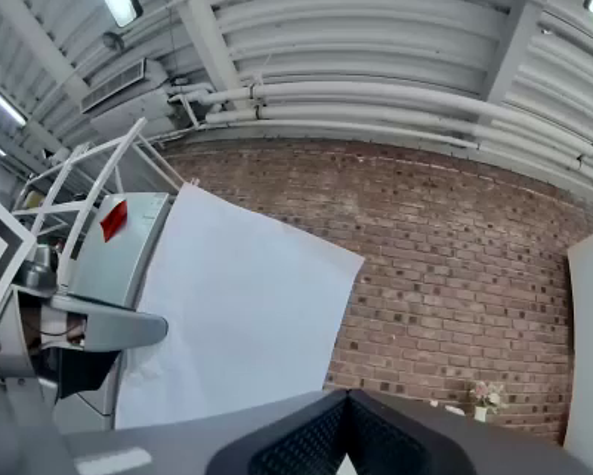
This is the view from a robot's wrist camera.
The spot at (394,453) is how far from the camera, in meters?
0.05 metres.
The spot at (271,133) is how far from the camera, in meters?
1.84 metres.
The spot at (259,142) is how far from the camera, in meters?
1.83 metres.
